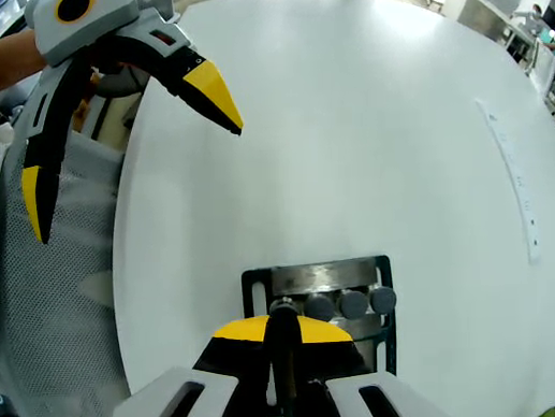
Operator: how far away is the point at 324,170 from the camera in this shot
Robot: 226 millimeters
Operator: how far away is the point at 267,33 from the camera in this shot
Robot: 311 millimeters
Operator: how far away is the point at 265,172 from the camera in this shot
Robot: 228 millimeters
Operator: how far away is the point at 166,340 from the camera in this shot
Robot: 181 millimeters
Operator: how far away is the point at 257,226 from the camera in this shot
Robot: 212 millimeters
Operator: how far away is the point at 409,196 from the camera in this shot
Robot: 214 millimeters
